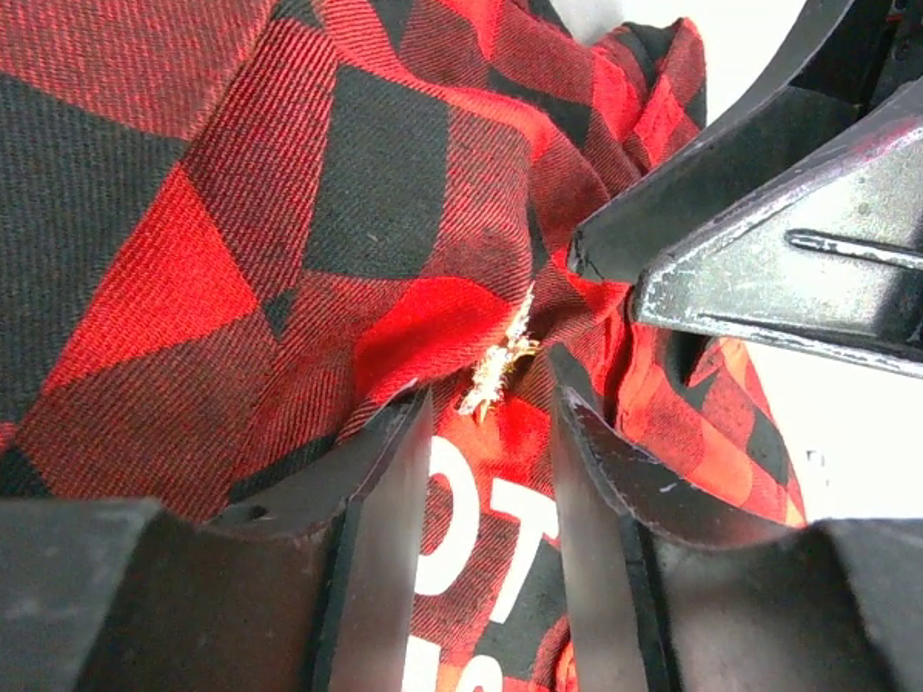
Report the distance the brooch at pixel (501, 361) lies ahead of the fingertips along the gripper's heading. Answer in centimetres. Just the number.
1.5
